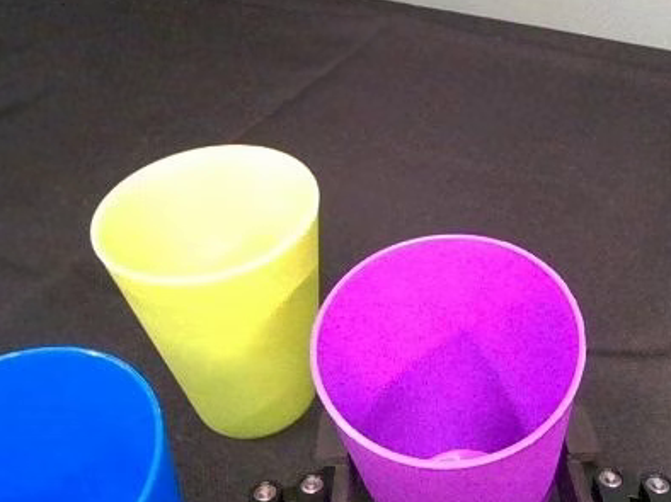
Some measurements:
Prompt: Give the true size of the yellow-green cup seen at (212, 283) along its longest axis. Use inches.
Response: I'd say 3.6 in.

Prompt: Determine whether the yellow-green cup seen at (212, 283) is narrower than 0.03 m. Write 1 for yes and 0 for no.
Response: 0

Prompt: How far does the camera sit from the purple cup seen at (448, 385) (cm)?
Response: Roughly 18.4 cm.

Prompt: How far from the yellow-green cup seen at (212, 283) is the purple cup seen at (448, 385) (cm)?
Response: The distance is about 6.9 cm.

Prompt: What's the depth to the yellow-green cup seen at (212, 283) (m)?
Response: I'd estimate 0.168 m.

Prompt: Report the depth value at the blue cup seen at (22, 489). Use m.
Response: The blue cup seen at (22, 489) sits about 0.168 m away.

